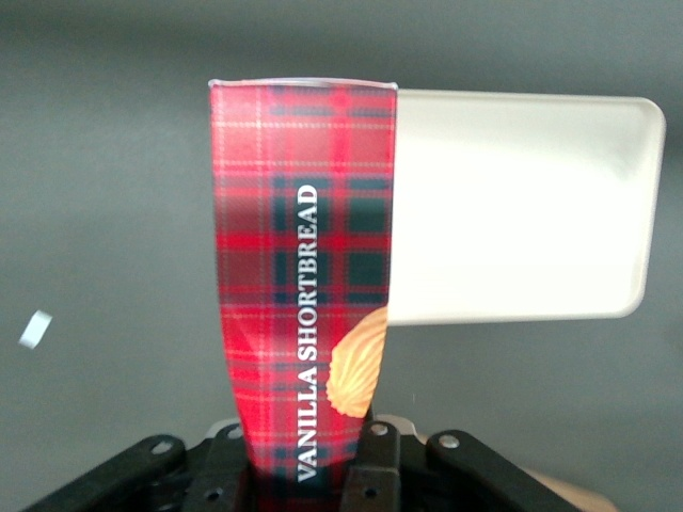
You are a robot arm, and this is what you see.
closer one? the tray near (523, 208) / the cookie box near (304, 288)
cookie box
Work out whether point (603, 383) or point (447, 463) is the more distant one.
point (603, 383)
What's the as-the-crow-flies distance from the cookie box near (304, 288) to the tray near (523, 208), in cm? Number only.
46.9
Point (225, 481) or point (4, 287), farther from camera?
point (4, 287)
